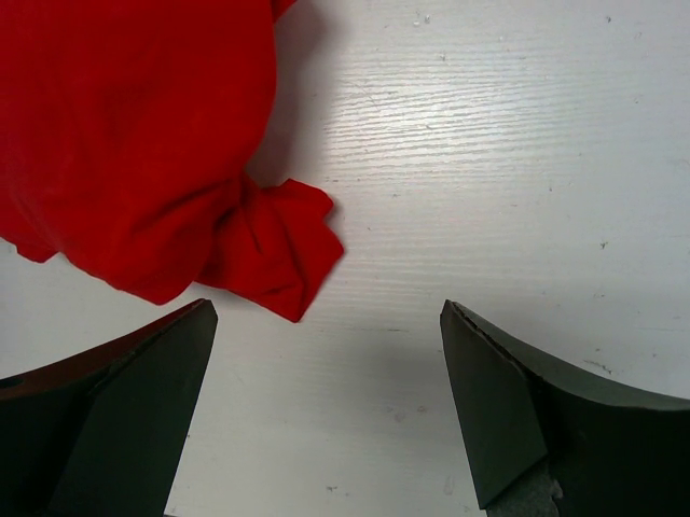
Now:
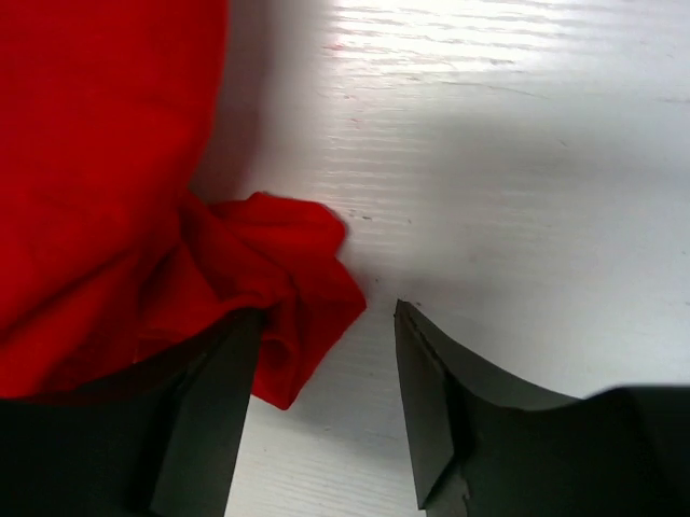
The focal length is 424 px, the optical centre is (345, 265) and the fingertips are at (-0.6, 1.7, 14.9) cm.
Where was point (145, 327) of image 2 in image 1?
[211, 258]
